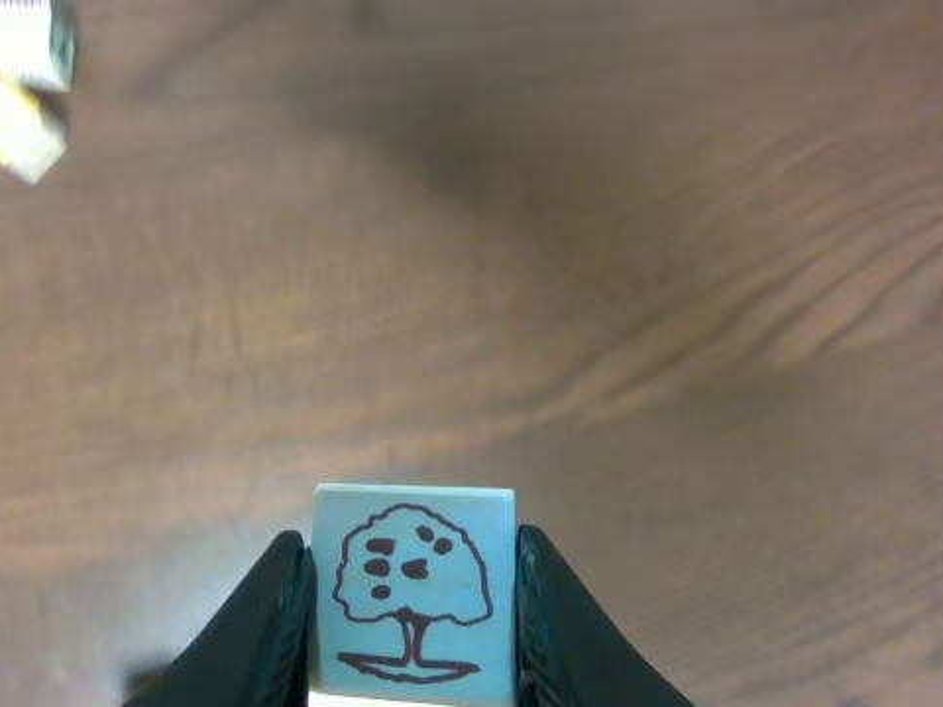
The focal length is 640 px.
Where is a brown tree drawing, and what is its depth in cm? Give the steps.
Position in the image: (413, 578)
Endpoints: (337, 577), (493, 612)
Span in the image = √((493 - 337)² + (612 - 577)²) = 160 px
Actual span ≈ 2.1 cm
Depth = focal length · actual span / span in the image = 640 · 2.1 / 160 = 8.4 cm
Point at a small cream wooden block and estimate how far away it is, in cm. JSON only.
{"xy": [16, 130], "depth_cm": 32.9}
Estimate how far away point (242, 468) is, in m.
0.344
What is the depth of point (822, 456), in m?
0.353
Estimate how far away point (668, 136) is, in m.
0.368
